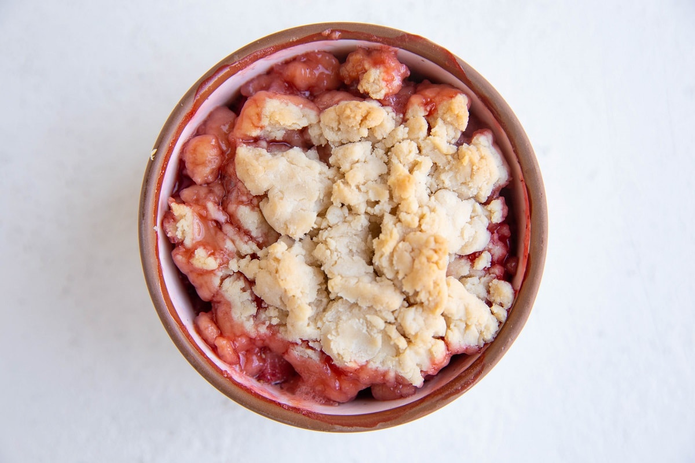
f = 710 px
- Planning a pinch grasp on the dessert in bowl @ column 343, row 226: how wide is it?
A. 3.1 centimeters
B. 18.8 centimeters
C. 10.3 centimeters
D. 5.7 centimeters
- C.
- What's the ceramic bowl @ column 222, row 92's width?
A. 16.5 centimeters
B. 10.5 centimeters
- B.
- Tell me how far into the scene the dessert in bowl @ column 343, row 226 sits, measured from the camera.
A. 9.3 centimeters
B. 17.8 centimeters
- B.
